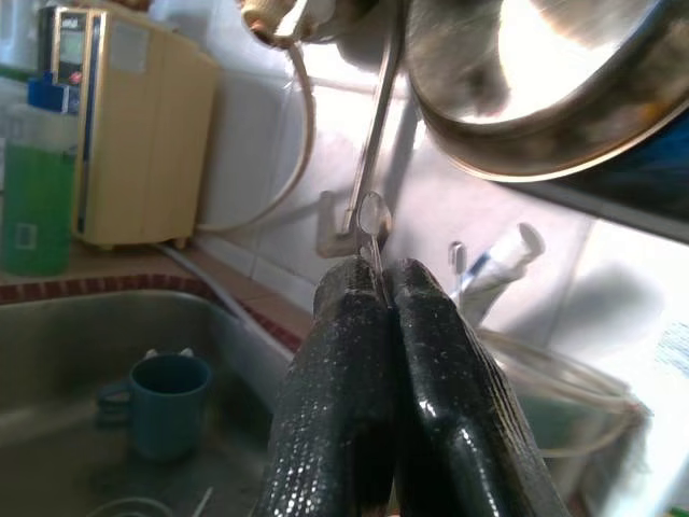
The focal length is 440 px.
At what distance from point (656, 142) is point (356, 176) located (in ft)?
0.884

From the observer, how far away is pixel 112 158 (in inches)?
20.45

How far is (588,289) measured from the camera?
373 mm

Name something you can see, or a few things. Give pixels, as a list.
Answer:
- thin spoon [368, 231]

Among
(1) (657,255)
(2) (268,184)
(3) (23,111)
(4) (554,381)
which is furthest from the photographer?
(2) (268,184)

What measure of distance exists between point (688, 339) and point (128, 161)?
58.2 cm

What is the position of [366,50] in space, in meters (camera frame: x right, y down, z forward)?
(0.023, -0.231, 0.495)

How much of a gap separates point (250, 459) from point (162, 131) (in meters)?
0.420

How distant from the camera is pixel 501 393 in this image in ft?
0.199

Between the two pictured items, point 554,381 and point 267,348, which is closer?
point 554,381

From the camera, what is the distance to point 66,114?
44.7 centimetres

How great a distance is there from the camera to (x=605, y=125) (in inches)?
11.91

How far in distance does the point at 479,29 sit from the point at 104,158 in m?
0.433

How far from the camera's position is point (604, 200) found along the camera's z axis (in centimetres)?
33.8

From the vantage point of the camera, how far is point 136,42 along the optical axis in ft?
1.647

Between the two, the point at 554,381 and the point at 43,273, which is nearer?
the point at 554,381

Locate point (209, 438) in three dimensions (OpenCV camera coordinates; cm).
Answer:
(-15.9, 21.7, 49.8)

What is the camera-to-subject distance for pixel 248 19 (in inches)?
12.29
